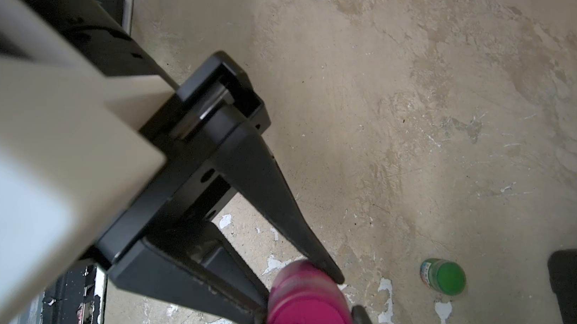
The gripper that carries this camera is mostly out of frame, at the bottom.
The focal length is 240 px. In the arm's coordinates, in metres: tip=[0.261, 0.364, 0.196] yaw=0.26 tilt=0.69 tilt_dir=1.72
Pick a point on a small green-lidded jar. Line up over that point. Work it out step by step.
Small green-lidded jar: at (441, 273)
Spot straight below the gripper: (306, 321)
Error right in the picture ≈ 0.158 m
Error up in the picture ≈ 0.000 m
Picture right, in the arm's axes = (cos(yaw), sin(yaw)) = (cos(0.26), sin(0.26)) = (0.966, 0.257)
Picture up, in the arm's axes = (-sin(yaw), cos(yaw)) = (-0.257, 0.966)
Move = error right * picture right + error up * picture up = 0.158 * (0.966, 0.257) + 0.000 * (-0.257, 0.966) = (0.153, 0.041) m
Goal = tip + move = (0.261, 0.364) + (0.153, 0.041) = (0.414, 0.405) m
Length of the move = sqrt(0.153^2 + 0.041^2) = 0.158 m
Lined up before the move (within 0.02 m)? 0.158 >= 0.02, so no
